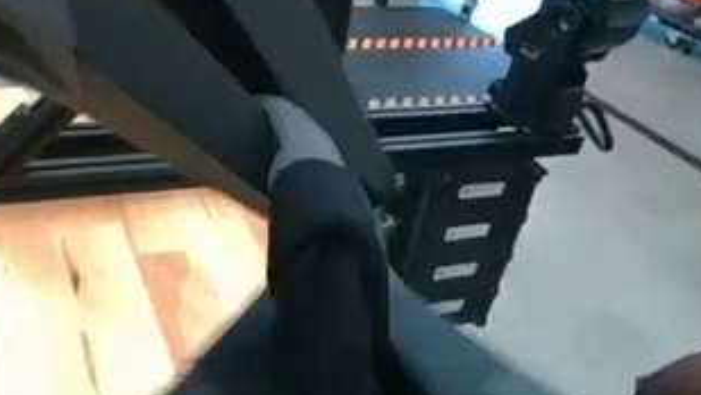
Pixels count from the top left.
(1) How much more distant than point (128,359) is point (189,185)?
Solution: 15.4 cm
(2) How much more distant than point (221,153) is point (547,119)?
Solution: 58.0 cm
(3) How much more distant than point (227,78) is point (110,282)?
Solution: 34.7 cm
